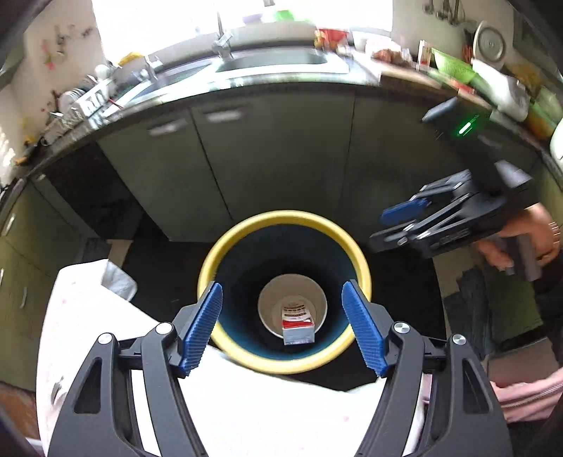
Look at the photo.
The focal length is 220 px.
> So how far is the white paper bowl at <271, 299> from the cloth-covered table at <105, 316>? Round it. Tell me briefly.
About 0.30 m apart.
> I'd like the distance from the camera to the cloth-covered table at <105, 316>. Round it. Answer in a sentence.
The cloth-covered table at <105, 316> sits about 0.21 m away.
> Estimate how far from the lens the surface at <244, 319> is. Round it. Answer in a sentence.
That's 0.35 m.
